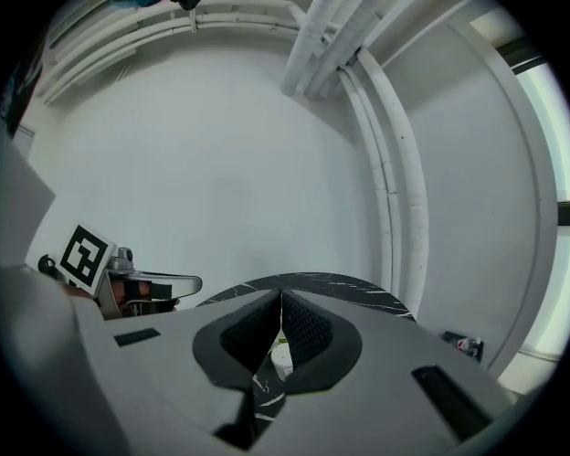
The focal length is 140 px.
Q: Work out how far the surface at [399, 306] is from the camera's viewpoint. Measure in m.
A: 0.32 metres
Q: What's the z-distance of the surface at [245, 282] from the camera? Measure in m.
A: 0.71 metres
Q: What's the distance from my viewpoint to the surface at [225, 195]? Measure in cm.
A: 70 centimetres
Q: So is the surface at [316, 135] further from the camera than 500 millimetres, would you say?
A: Yes
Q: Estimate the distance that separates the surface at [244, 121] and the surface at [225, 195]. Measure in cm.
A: 49 centimetres
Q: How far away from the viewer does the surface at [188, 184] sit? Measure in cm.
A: 65 centimetres
